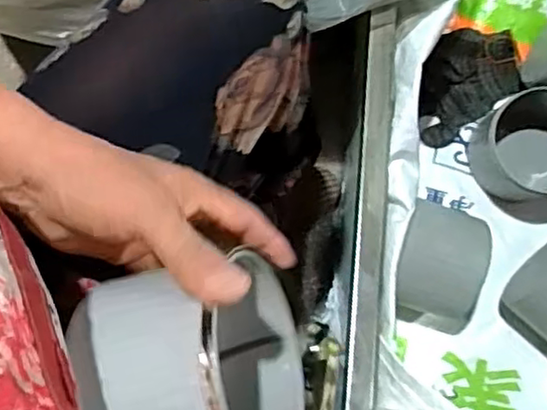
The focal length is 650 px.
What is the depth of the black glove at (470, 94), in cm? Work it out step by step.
Edge pixels: (454, 30), (453, 141)
Real size ≈ 12.4 cm
Size in pixels = √((454 - 453)² + (141 - 30)²) = 111 px
Distance from the camera = focal length · real size / size in pixels = 650 · 12.4 / 111 = 72.6 cm
